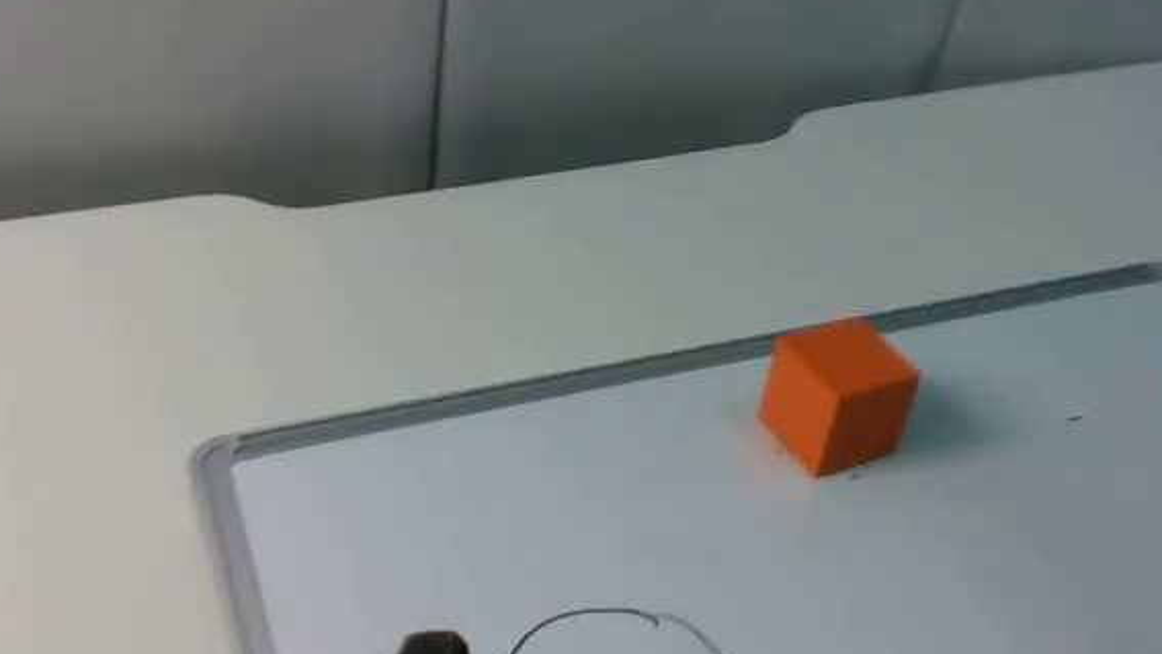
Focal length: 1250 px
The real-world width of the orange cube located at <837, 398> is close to 3.1 in.
